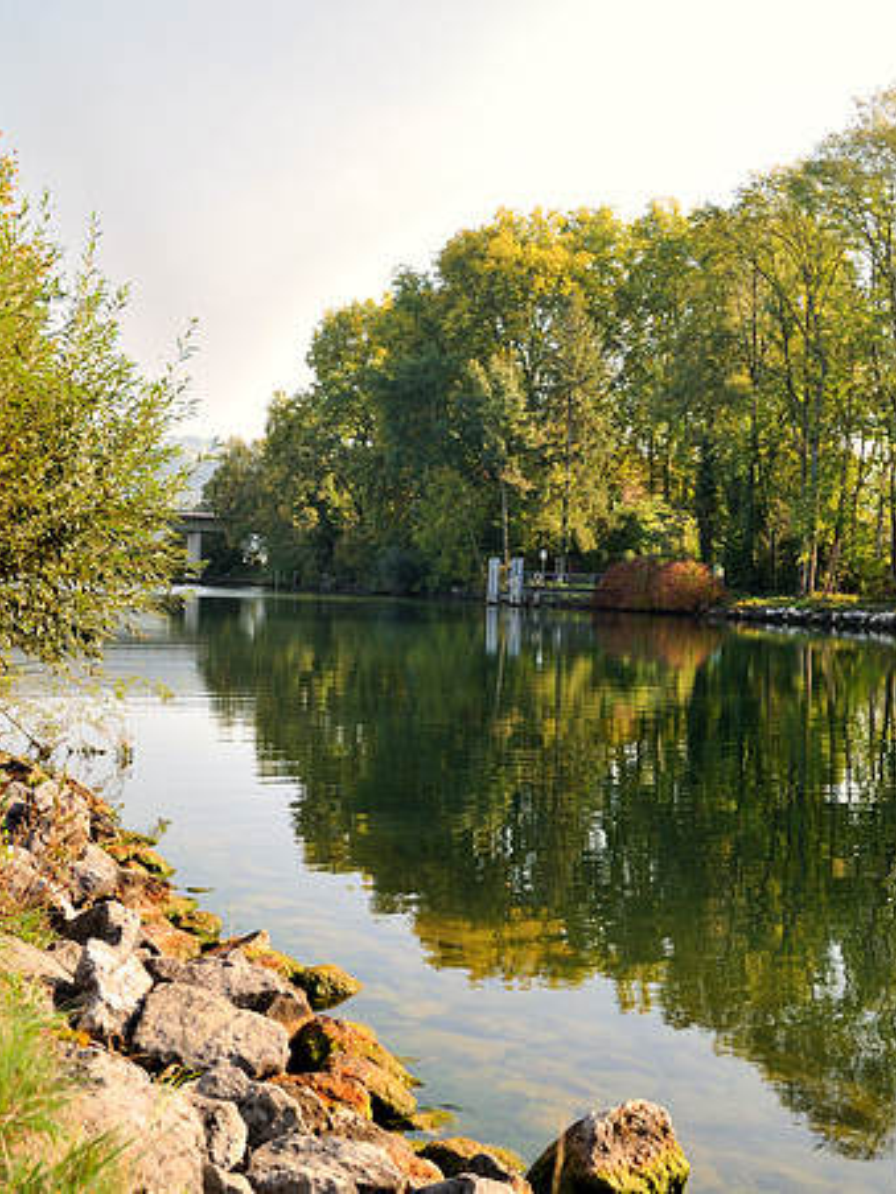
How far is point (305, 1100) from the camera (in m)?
5.340
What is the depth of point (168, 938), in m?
7.859
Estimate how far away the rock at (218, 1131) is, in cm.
464.8
